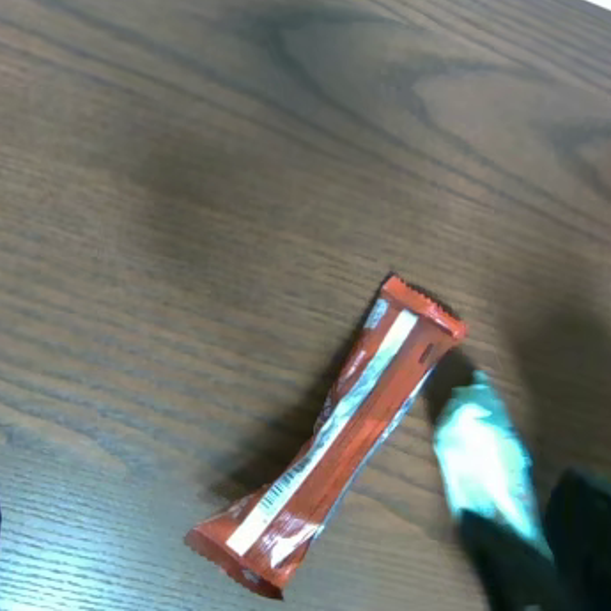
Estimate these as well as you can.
How far is the red-orange snack bar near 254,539 laterally from where the fingertips are in inches? Reply in plain English. Should be 0.3 in to the left.
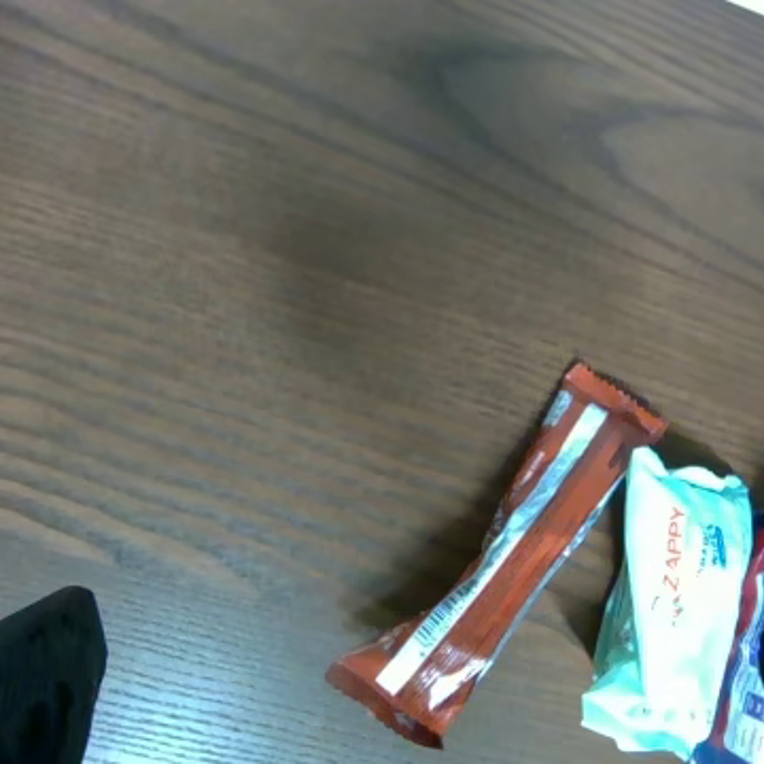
How far is the packet near 410,675 laterally from where the fingertips are in inches? Reply in plain English. Should be 0.3 in to the left.
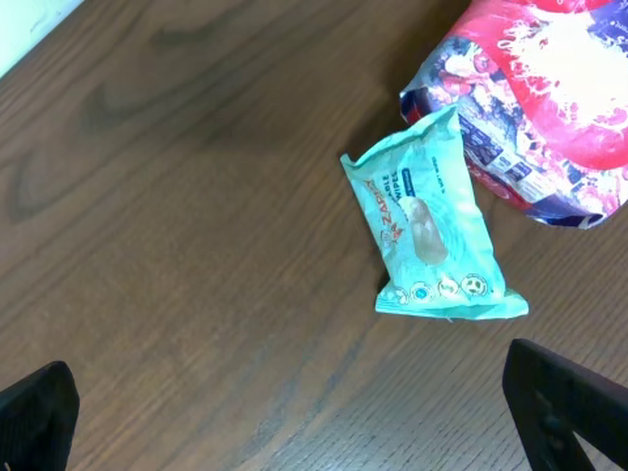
How far is the teal packet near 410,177 laterally from where the fingertips are in inches? Reply in plain English. Should be 3.0 in to the right.
